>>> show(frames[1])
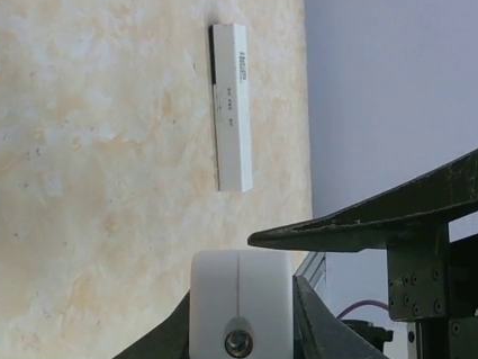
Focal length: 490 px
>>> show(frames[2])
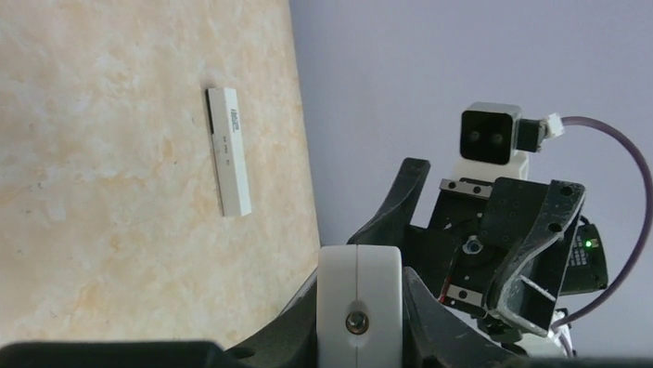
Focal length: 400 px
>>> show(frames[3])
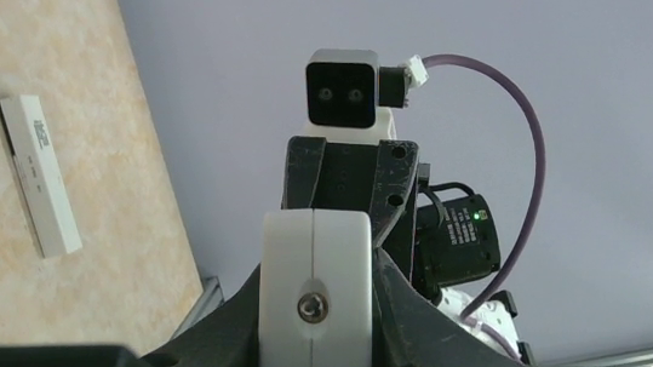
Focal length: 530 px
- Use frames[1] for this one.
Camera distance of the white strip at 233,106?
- 0.442 m
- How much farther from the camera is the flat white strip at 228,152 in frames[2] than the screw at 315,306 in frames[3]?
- 0.380 m
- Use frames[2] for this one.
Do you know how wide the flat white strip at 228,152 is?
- 0.034 m
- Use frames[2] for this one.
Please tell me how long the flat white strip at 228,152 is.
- 0.150 m
